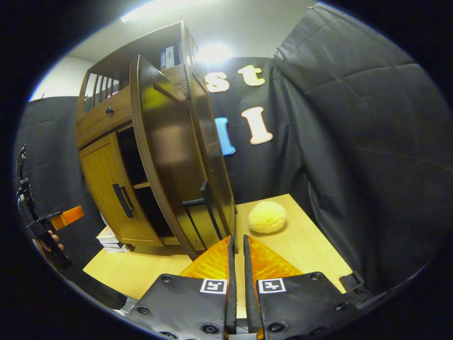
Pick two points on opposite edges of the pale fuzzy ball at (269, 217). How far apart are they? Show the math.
Physical span: about 16.9 cm
Edge pixels: (247, 217), (287, 217)
Span in pixels = 287 - 247 = 40 px
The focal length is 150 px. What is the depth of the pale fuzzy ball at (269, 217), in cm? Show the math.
Distance = focal length * physical span / span in pixels = 150 * 16.9 / 40 = 63.4 cm
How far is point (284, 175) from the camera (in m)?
1.186
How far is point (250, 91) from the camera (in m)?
1.091
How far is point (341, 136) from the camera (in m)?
0.609
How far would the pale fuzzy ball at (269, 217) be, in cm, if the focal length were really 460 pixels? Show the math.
Distance = focal length * physical span / span in pixels = 460 * 16.9 / 40 = 194.3 cm
